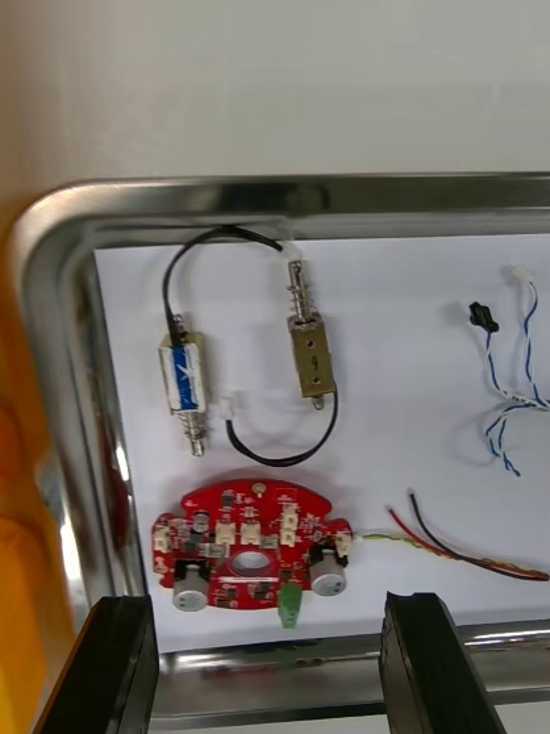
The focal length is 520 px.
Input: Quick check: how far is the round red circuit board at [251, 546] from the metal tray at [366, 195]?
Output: The direct distance between the round red circuit board at [251, 546] and the metal tray at [366, 195] works out to 0.159 m.
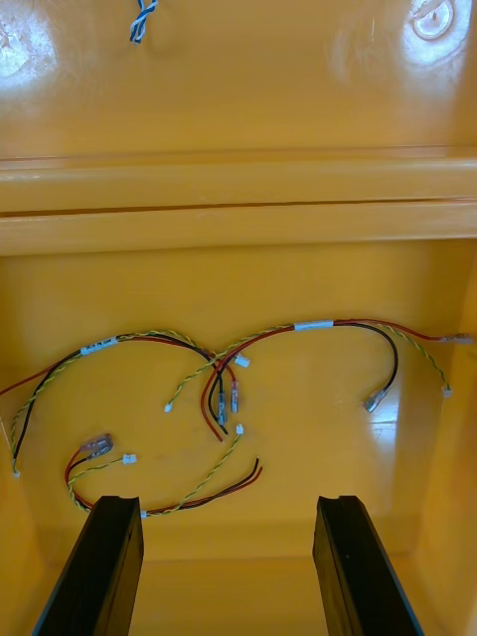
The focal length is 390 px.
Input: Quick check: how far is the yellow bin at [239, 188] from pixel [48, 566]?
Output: The direct distance between the yellow bin at [239, 188] and pixel [48, 566] works out to 0.338 m.
